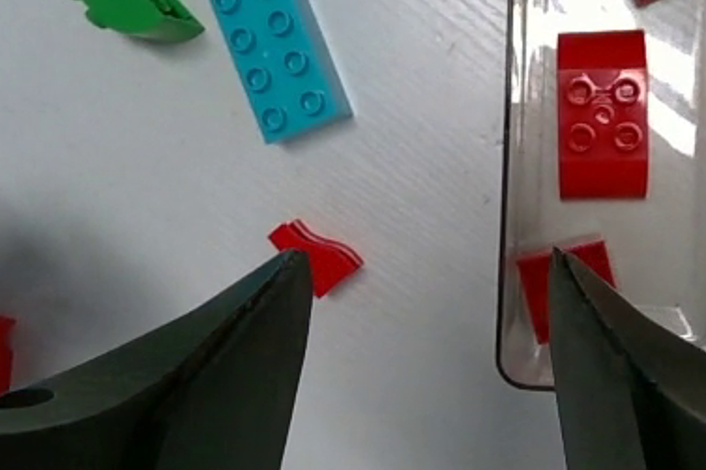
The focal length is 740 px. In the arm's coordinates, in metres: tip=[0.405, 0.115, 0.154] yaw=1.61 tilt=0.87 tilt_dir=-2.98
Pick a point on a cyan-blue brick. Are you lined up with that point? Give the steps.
Cyan-blue brick: at (261, 6)
Going straight down, the gripper lands at: (494, 221)
Gap right in the image ≈ -0.086 m
Gap up in the image ≈ 0.079 m
Image right, in the arm's axes = (cos(yaw), sin(yaw)) = (cos(1.61), sin(1.61)) = (-0.039, 0.999)
Image up, in the arm's axes = (-sin(yaw), cos(yaw)) = (-0.999, -0.039)
Move = gap right · image right + gap up · image up = -0.086 · (-0.039, 0.999) + 0.079 · (-0.999, -0.039) = (-0.076, -0.089) m
New position = tip + move = (0.405, 0.115) + (-0.076, -0.089) = (0.329, 0.026) m
Length of the move = √((-0.076)² + (-0.089)²) = 0.117 m
Lined up (within 0.02 m)? 0.117 ≥ 0.02, so no
